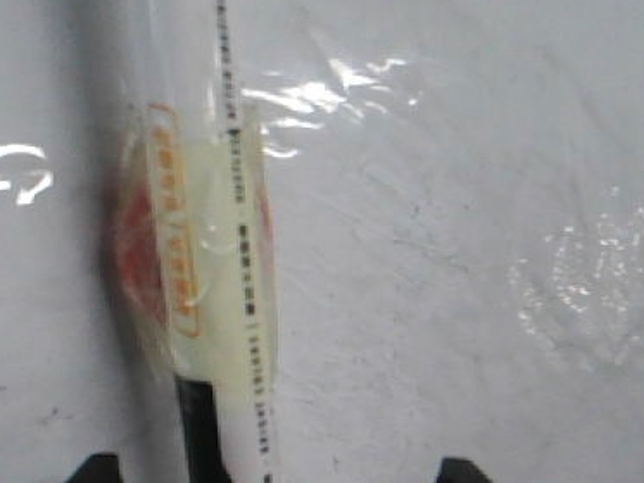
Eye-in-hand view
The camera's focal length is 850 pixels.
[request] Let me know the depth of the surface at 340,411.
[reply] The surface at 340,411 sits about 188 millimeters away.
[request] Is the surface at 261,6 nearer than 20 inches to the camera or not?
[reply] yes
